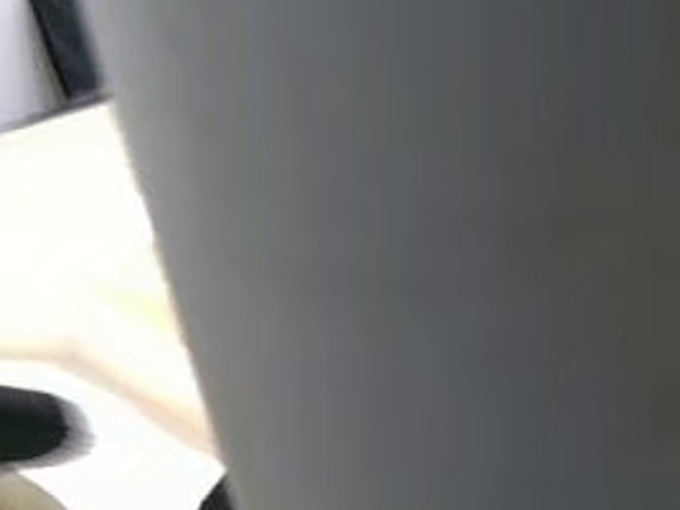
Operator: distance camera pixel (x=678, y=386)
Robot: around 5cm
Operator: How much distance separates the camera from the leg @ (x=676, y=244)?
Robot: around 5cm
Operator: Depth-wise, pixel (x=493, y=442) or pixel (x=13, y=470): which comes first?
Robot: pixel (x=493, y=442)
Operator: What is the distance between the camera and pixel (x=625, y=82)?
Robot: around 5cm
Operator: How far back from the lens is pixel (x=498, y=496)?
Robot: around 5cm
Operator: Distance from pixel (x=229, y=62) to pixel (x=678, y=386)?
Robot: around 3cm
